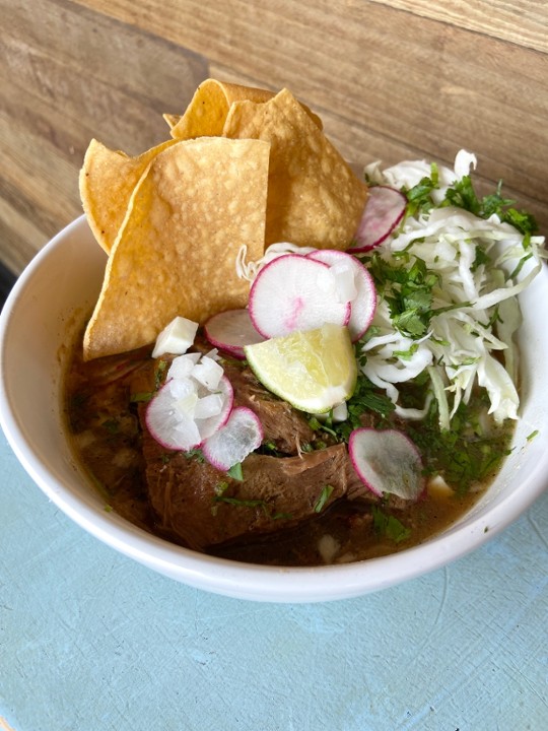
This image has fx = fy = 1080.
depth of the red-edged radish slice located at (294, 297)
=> about 0.374 m
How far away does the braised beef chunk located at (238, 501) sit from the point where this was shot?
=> about 0.350 m
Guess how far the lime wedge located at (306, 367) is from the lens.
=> about 0.353 m
